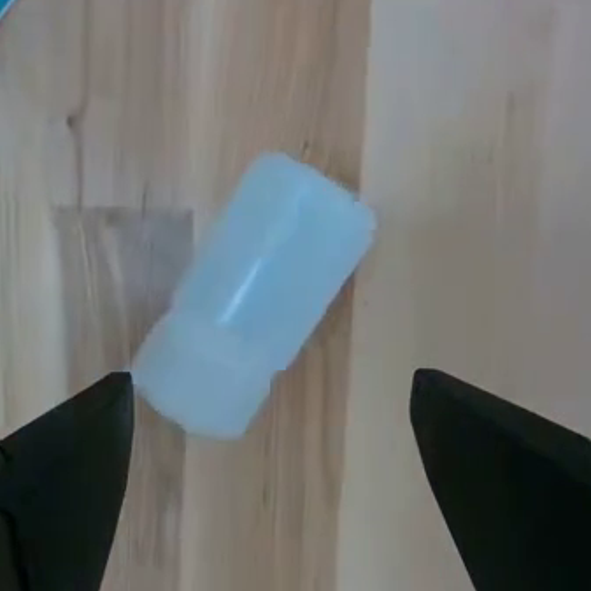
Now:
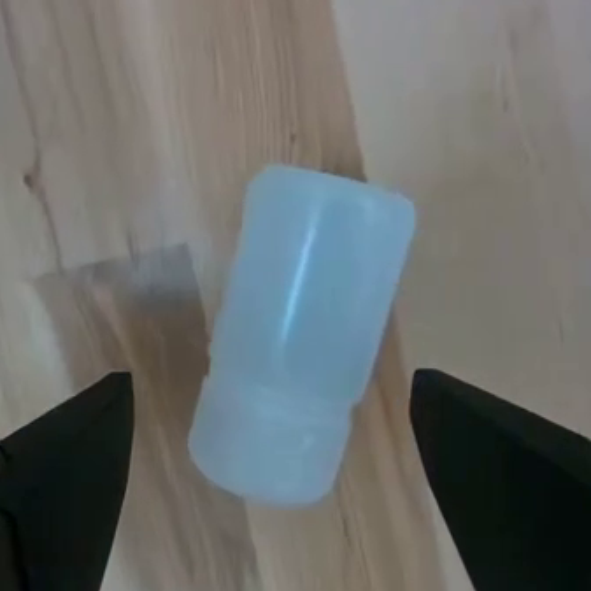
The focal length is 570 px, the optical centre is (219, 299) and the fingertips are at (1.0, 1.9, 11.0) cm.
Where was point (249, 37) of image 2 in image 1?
[292, 50]
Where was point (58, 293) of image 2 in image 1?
[71, 226]
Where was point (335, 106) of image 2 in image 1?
[350, 126]
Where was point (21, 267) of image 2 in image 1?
[45, 195]
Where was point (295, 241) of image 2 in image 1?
[268, 223]
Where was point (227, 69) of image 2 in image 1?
[266, 72]
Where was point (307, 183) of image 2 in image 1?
[294, 175]
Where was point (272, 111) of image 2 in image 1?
[295, 116]
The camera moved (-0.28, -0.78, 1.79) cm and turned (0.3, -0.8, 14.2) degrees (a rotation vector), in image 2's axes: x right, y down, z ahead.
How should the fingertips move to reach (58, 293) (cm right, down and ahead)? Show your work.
Match in image 1: (71, 226)
Lens distortion: small
With the camera's turn undone = (71, 226) rotated by (-0.3, 0.8, -14.2) degrees = (67, 267)
Shift in y = 267 − 293 = -26 px
Pixels from centre = 267 − 299 = -32 px
Depth = (focal length × move down − pixels from centre × move ahead) / shift = (570 × (-0.78) − (-32) × 1.79) / (-26) = (-444.6 − (-57.28)) / (-26) = -387.32 / (-26) = 14.9 cm
Right of the camera = (x − centre x) × depth / focal length = (58 − 219) × 14.9 / 570 = -4.2 cm
Down from the camera = (y − centre y) × depth / focal length = (293 − 299) × 14.9 / 570 = -0.2 cm
From the fingertips = (right, down, depth) − fingertips = (-4.2, -0.2, 14.9) − (1.0, 1.9, 11.0) = (-5.2, -2.1, 3.9) cm
Between the fingers? no
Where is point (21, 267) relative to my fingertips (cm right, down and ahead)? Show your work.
Match in image 1: (45, 195)
Lens distortion: small
With the camera's turn undone = (45, 195) rotated by (-0.3, 0.8, -14.2) degrees = (34, 243)
Shift in y = 243 − 267 = -24 px
Pixels from centre = 243 − 299 = -56 px
Depth = (focal length × move down − pixels from centre × move ahead) / shift = (570 × (-0.78) − (-56) × 1.79) / (-24) = (-444.6 − (-100.24)) / (-24) = -344.36 / (-24) = 14.3 cm
Right of the camera = (x − centre x) × depth / focal length = (21 − 219) × 14.3 / 570 = -5.0 cm
Down from the camera = (y − centre y) × depth / focal length = (267 − 299) × 14.3 / 570 = -0.8 cm
From the fingertips = (right, down, depth) − fingertips = (-5.0, -0.8, 14.3) − (1.0, 1.9, 11.0) = (-6.0, -2.7, 3.3) cm
Between the fingers? no
